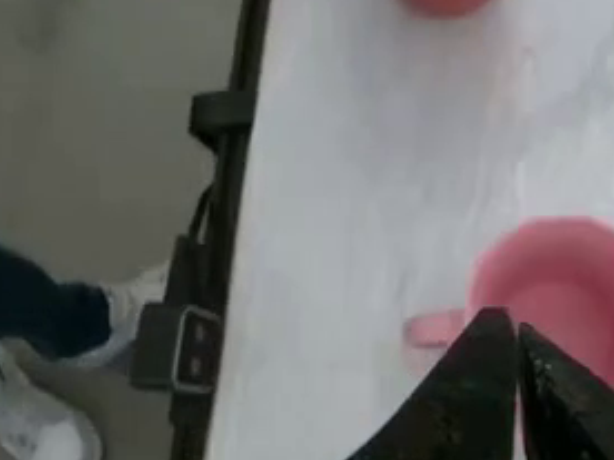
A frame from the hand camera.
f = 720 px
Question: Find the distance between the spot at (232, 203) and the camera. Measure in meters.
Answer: In camera coordinates, the spot at (232, 203) has a depth of 0.46 meters.

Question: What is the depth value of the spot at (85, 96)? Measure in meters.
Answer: From where the picture was taken, the spot at (85, 96) is about 1.56 meters away.

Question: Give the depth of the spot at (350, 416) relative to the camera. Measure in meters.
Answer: The estimated depth of the spot at (350, 416) from the camera is 0.40 meters.

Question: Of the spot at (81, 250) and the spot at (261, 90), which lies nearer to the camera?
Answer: Out of the spot at (81, 250) and the spot at (261, 90), closest to the camera is the spot at (261, 90).

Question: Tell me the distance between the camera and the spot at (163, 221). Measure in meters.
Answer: The distance from the camera to the spot at (163, 221) is 1.42 meters.

